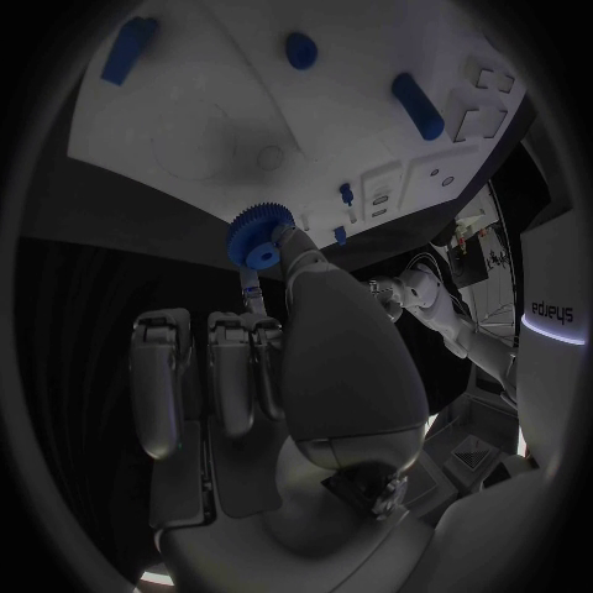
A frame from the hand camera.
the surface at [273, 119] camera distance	9.4cm
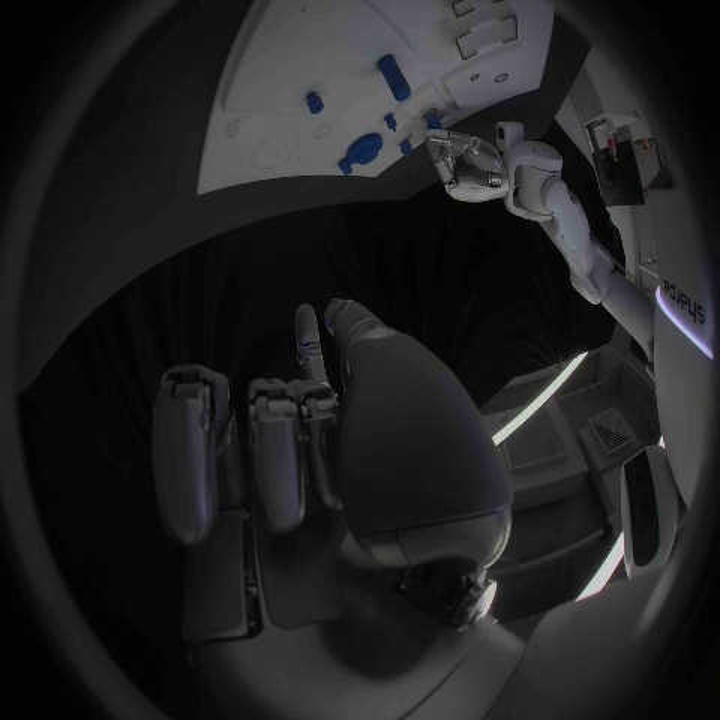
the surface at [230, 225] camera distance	29.3cm
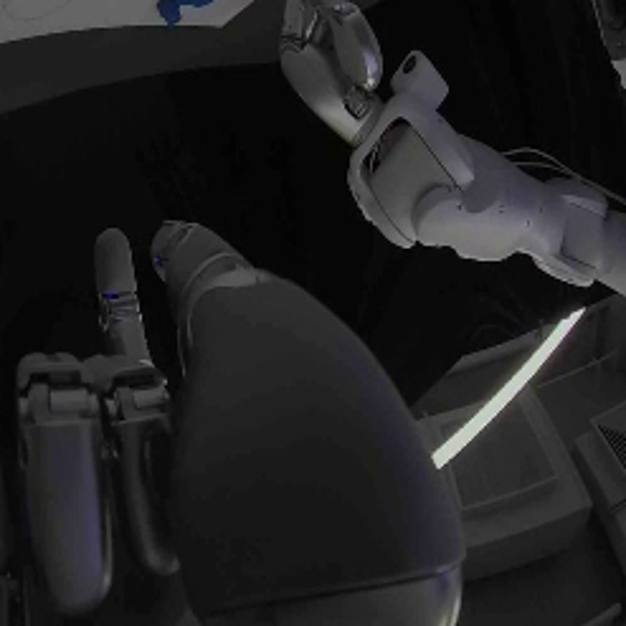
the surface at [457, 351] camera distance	146.5cm
